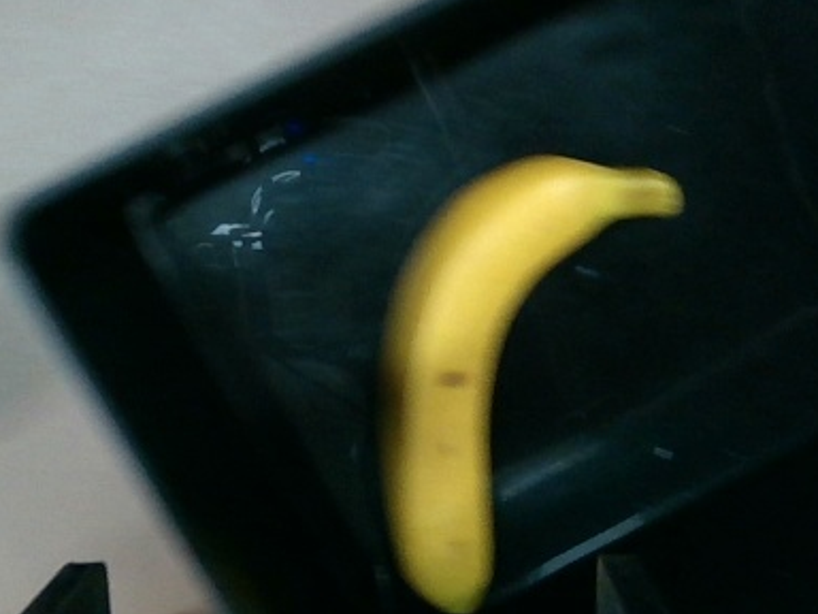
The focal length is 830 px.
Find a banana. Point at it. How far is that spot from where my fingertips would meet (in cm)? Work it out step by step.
Where the fingertips would meet: pixel (359, 577), depth ≈ 16.4 cm
Banana: pixel (520, 218), depth ≈ 29.5 cm
Ahead = object depth − fingertip depth = 29.5 − 16.4 = 13.1 cm
Right of the fingertips ≈ 4.9 cm
Down from the fingertips ≈ -7.9 cm
Distance = √(ahead² + right² + down²) = √(13.1² + 4.9² + (-7.9)²) = 16.1 cm
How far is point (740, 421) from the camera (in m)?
0.355
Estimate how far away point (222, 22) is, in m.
0.303
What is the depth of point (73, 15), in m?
0.296
